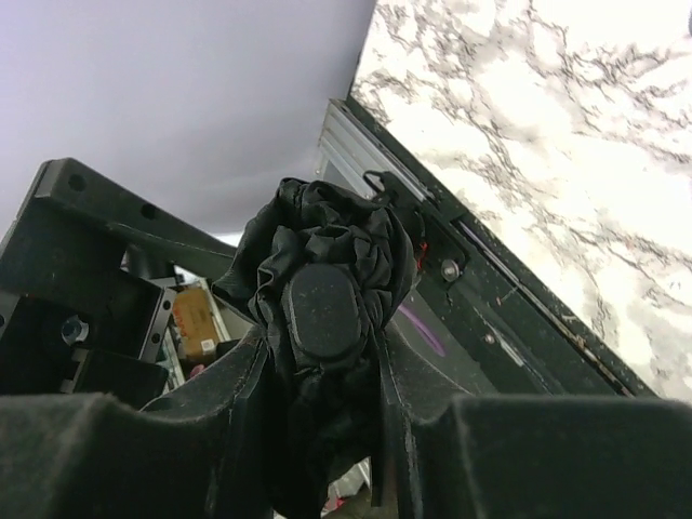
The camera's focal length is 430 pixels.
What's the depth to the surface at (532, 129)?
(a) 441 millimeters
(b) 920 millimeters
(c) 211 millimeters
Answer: (a) 441 millimeters
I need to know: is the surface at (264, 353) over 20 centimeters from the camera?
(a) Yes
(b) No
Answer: (b) No
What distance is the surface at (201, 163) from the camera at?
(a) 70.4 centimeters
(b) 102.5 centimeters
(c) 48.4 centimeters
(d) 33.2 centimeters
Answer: (a) 70.4 centimeters
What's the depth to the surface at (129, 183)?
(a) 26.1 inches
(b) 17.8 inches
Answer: (a) 26.1 inches
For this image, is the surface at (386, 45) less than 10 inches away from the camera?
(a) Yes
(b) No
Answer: (b) No
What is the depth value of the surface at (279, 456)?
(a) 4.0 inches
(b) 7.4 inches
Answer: (a) 4.0 inches
